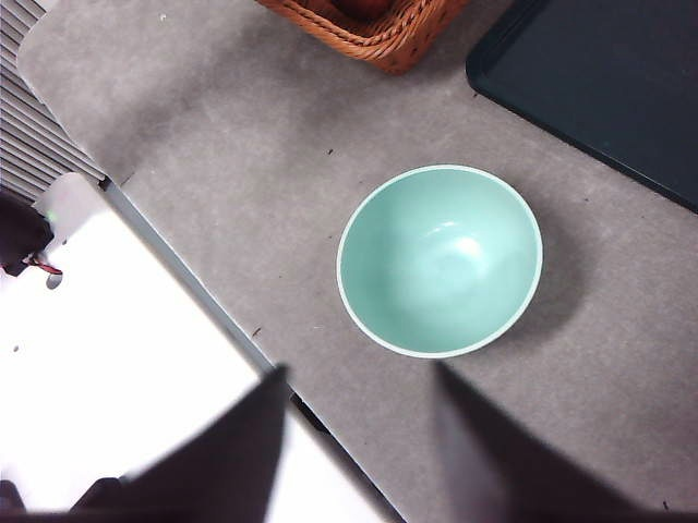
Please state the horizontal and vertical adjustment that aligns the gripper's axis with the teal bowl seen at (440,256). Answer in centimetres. Move 5.7 centimetres right and 5.0 centimetres down.
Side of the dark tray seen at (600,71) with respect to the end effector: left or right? Right, that's it.
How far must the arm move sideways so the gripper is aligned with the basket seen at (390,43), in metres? Close to 0.023 metres right.
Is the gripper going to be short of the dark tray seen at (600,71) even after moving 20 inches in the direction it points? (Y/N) N.
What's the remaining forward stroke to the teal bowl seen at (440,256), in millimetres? 217 millimetres.
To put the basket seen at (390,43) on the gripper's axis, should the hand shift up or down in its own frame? In the end effector's frame, the vertical direction toward the basket seen at (390,43) is up.
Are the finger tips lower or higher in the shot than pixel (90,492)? The finger tips are higher in the shot.
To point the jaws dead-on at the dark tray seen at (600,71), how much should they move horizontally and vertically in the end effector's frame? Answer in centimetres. It's 17.0 centimetres right and 7.0 centimetres up in the gripper's frame.
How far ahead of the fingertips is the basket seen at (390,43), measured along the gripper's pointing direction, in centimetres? 27.3 centimetres more.
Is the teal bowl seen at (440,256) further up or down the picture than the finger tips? The teal bowl seen at (440,256) is further up in the picture.
